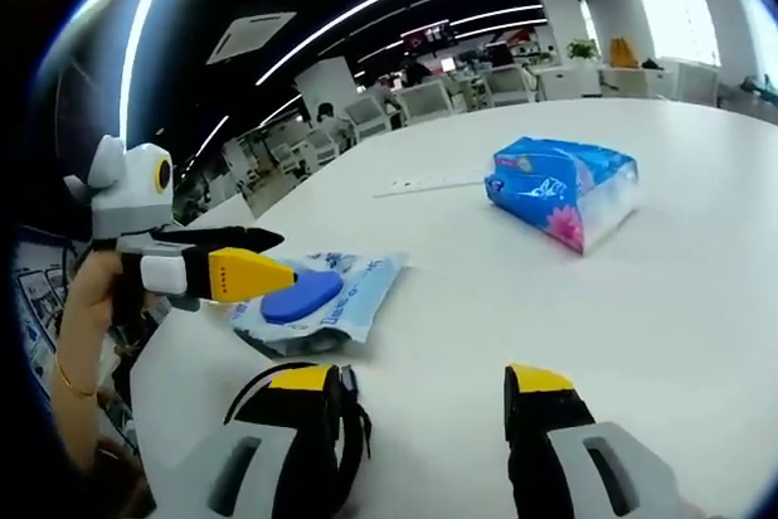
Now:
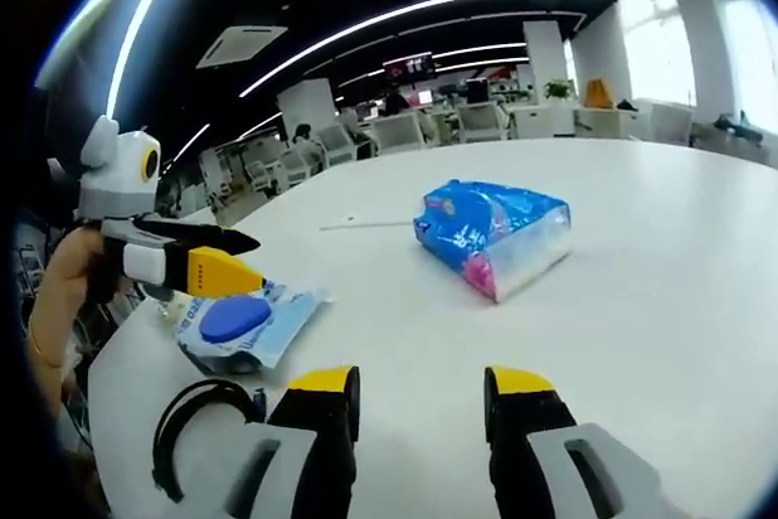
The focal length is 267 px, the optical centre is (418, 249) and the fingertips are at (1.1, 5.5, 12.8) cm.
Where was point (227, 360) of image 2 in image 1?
[303, 340]
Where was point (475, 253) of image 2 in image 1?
[562, 207]
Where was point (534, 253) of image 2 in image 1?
[613, 207]
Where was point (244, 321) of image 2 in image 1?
[317, 296]
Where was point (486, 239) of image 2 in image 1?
[573, 193]
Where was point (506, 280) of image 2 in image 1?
[593, 232]
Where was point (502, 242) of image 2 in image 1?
[588, 195]
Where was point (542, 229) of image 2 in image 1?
[616, 184]
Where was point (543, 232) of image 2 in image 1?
[616, 187]
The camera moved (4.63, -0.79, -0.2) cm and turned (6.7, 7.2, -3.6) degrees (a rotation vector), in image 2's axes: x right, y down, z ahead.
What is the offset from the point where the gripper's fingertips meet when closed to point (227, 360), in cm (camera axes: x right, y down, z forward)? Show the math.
Match in image 1: (303, 340)
Lens distortion: too large to triangulate
Estimated depth ≈ 17.6 cm
Right of the camera ≈ -17.0 cm
Down from the camera ≈ 9.9 cm
From the fingertips = (right, down, depth) − fingertips = (-17.0, 9.9, 17.6) − (1.1, 5.5, 12.8) = (-18.1, 4.4, 4.8) cm
Is that point where the fingertips would close? no
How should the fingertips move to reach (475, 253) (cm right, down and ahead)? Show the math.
Match in image 1: (562, 207)
Lens distortion: too large to triangulate
Estimated depth ≈ 20.7 cm
Right of the camera = (x − centre x) × depth / focal length = (475 − 418) × 20.7 / 267 = 4.4 cm
Down from the camera = (y − centre y) × depth / focal length = (253 − 249) × 20.7 / 267 = 0.3 cm
From the fingertips = (right, down, depth) − fingertips = (4.4, 0.3, 20.7) − (1.1, 5.5, 12.8) = (3.3, -5.2, 7.9) cm
Is that point where the fingertips would close? no
